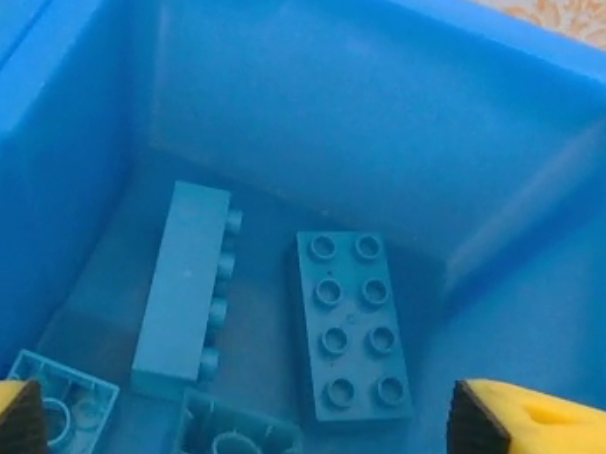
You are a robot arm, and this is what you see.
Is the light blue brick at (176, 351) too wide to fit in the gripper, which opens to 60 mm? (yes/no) No.
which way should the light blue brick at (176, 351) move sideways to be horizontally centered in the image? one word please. Right.
